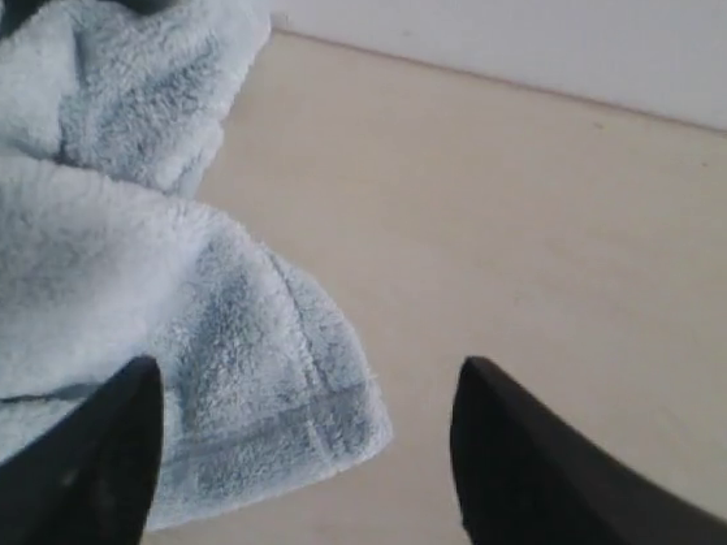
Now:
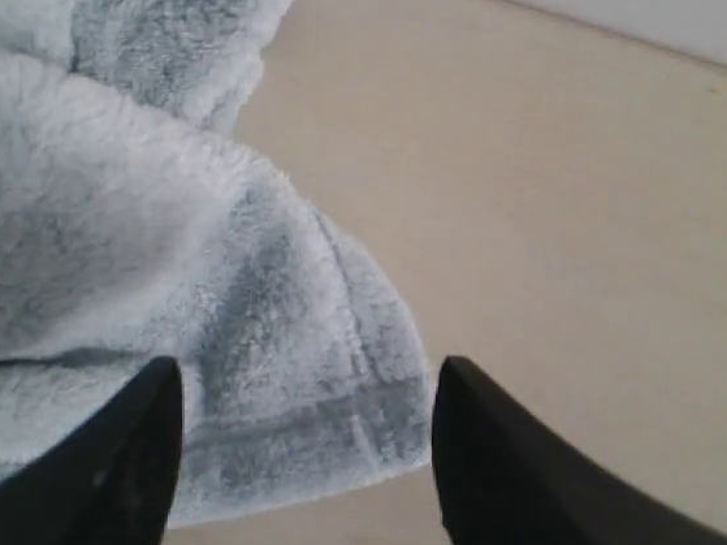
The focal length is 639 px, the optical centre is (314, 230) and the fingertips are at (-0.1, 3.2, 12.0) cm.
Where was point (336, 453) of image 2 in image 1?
[294, 454]
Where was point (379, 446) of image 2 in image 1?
[330, 445]
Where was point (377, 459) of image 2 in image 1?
[329, 456]
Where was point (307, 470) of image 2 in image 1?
[271, 470]
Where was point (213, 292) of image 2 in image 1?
[186, 327]
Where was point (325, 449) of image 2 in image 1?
[285, 451]
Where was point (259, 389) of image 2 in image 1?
[228, 406]
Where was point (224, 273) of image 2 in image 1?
[194, 311]
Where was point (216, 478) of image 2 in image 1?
[195, 483]
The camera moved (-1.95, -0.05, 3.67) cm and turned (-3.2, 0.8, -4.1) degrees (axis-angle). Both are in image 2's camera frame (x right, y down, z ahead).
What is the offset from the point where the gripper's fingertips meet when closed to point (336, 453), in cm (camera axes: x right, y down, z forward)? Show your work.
Same point in image 1: (294, 454)
Lens distortion: small
With the camera's turn undone = (294, 454) rotated by (3.2, -0.8, 4.1) degrees = (271, 413)
Shift in x = 271 - 336 = -65 px
Pixels from centre = 271 - 314 = -43 px
Depth = (focal length * move right - pixels from centre * move ahead) / shift = (639 * (-1.95) - (-43) * 3.67) / (-65) = (-1246.05 - (-157.81)) / (-65) = -1088.24 / (-65) = 16.7 cm
Right of the camera = (x - centre x) * depth / focal length = (336 - 314) * 16.7 / 639 = 0.6 cm
Down from the camera = (y - centre y) * depth / focal length = (453 - 230) * 16.7 / 639 = 5.8 cm
Offset = (right, down, depth) - fingertips = (0.6, 5.8, 16.7) - (-0.1, 3.2, 12.0) = (0.7, 2.6, 4.7) cm
Would closing now pinch that exact spot? no
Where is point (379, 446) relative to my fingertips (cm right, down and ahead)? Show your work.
Same point in image 1: (330, 445)
Lens distortion: small
With the camera's turn undone = (330, 445) rotated by (3.2, -0.8, 4.1) degrees = (307, 406)
Shift in x = 307 - 379 = -72 px
Pixels from centre = 307 - 314 = -7 px
Depth = (focal length * move right - pixels from centre * move ahead) / shift = (639 * (-1.95) - (-7) * 3.67) / (-72) = (-1246.05 - (-25.69)) / (-72) = -1220.36 / (-72) = 16.9 cm
Right of the camera = (x - centre x) * depth / focal length = (379 - 314) * 16.9 / 639 = 1.7 cm
Down from the camera = (y - centre y) * depth / focal length = (446 - 230) * 16.9 / 639 = 5.7 cm
Offset = (right, down, depth) - fingertips = (1.7, 5.7, 16.9) - (-0.1, 3.2, 12.0) = (1.8, 2.5, 4.9) cm
Would closing now pinch that exact spot? no
